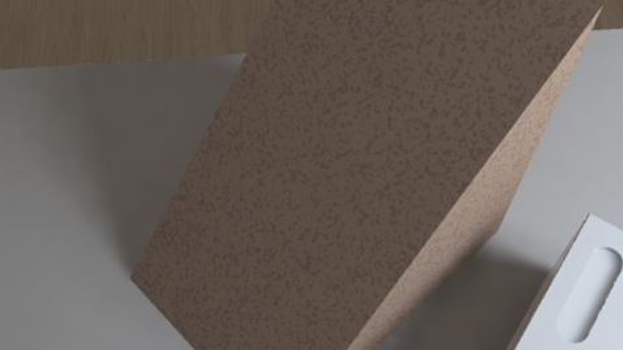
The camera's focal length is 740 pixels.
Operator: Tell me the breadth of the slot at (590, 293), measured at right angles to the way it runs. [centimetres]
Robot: 1.3
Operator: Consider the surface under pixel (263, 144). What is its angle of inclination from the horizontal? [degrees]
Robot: 47
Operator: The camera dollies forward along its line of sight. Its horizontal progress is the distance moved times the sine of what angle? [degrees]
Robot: 31
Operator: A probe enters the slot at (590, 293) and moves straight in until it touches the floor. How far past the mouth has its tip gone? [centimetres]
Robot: 0.3
